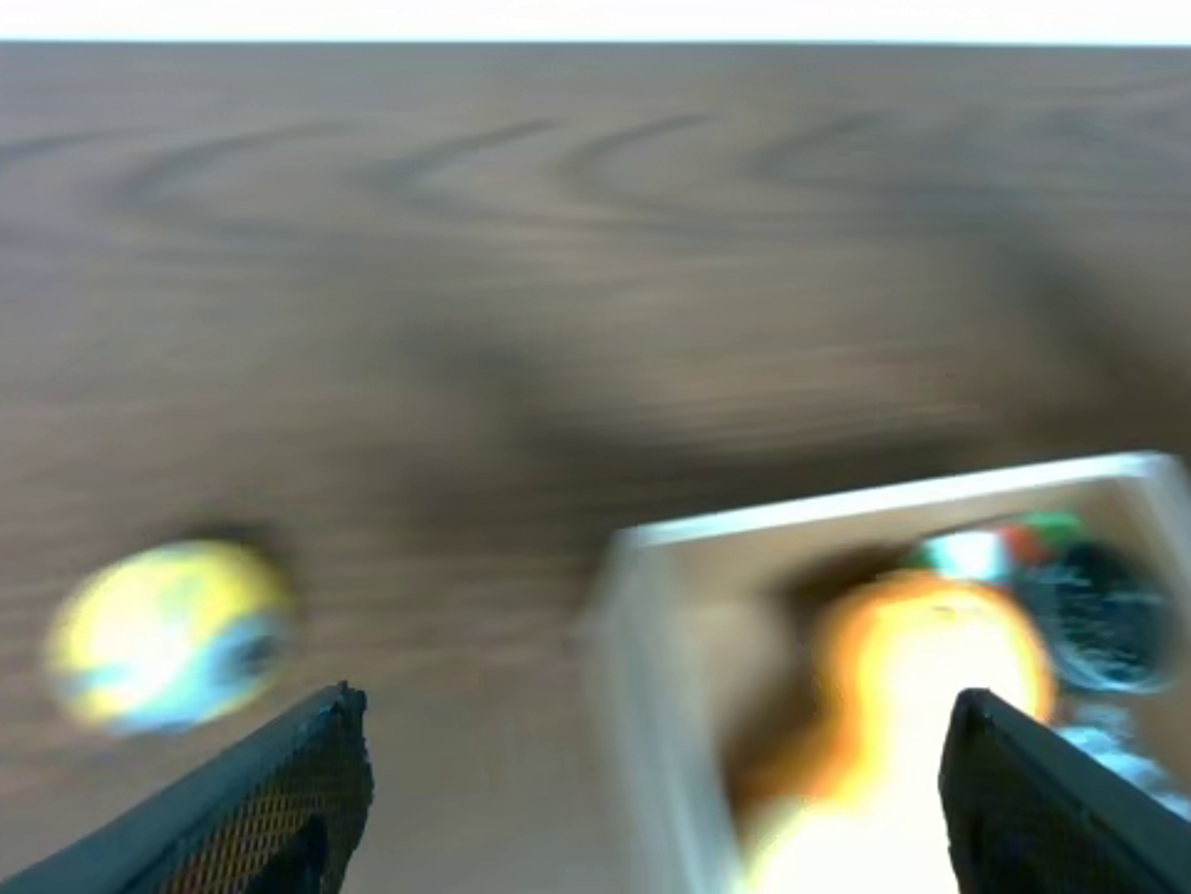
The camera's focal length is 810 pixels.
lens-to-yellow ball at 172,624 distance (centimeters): 23.2
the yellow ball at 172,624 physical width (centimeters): 5.4
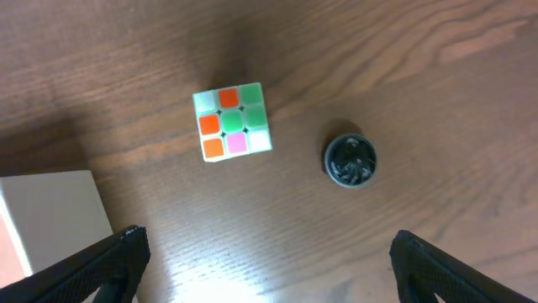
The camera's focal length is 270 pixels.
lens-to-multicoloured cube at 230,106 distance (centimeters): 22.0
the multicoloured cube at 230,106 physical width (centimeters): 5.5
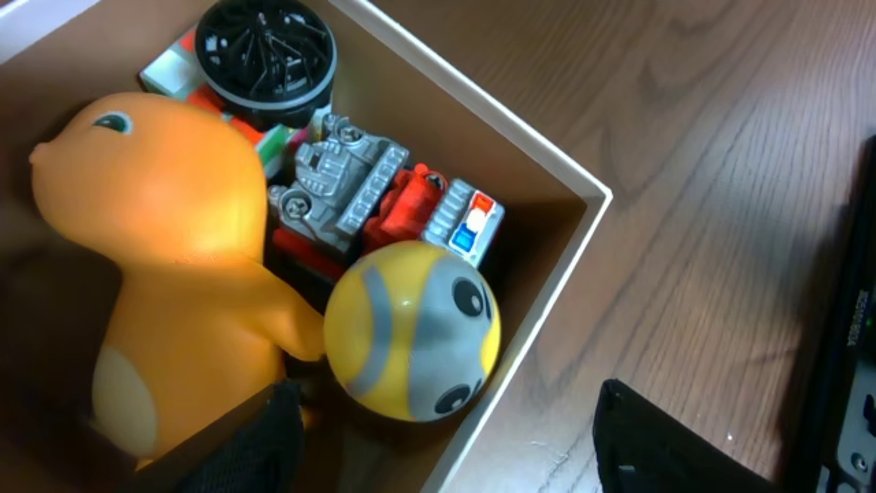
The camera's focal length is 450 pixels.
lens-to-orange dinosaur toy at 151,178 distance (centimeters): 14.2
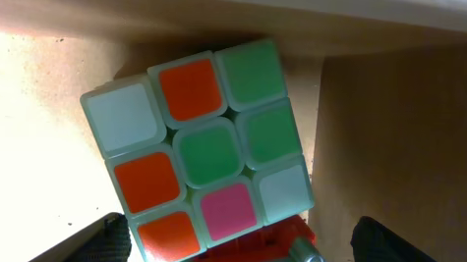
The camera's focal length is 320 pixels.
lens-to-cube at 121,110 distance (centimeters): 8.5
